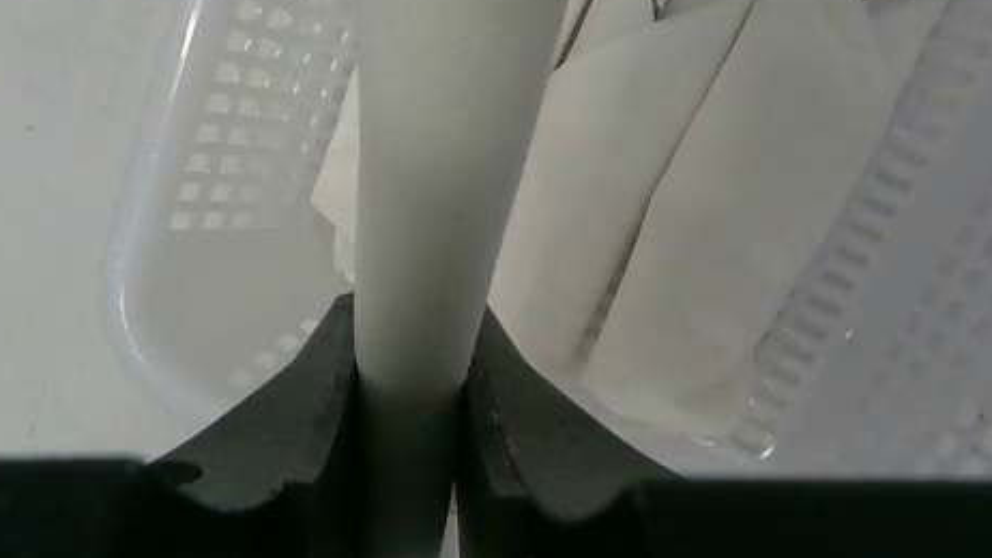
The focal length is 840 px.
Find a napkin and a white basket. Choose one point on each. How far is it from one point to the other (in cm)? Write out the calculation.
Napkin: pixel (786, 131), depth: about 27.3 cm
White basket: pixel (935, 348), depth: about 26.5 cm
Difference across the image: about 8.3 cm
Depth difference = 27.3 - 26.5 = 0.8 cm
Distance = sqrt(difference across the image^2 + depth difference^2) = sqrt(8.3^2 + 0.8^2) = 8.3 cm
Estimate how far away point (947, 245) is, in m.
0.262
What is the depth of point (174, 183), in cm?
26.1
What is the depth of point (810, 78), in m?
0.269
